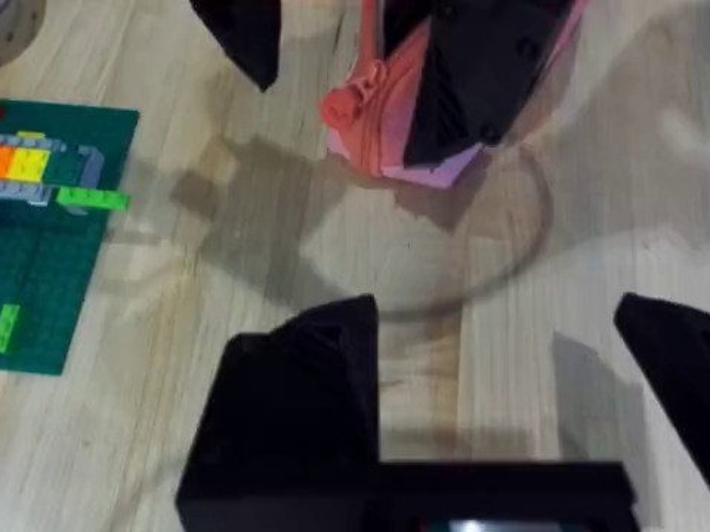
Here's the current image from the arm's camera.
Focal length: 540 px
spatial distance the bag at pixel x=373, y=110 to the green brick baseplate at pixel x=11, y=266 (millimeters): 210
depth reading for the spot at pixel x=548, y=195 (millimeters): 301
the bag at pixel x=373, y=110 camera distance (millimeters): 252
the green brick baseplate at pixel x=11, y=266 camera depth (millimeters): 295
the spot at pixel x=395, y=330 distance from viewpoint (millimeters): 278
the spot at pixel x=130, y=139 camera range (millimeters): 326
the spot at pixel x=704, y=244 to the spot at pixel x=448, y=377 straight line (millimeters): 160
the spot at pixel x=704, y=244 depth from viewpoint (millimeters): 287
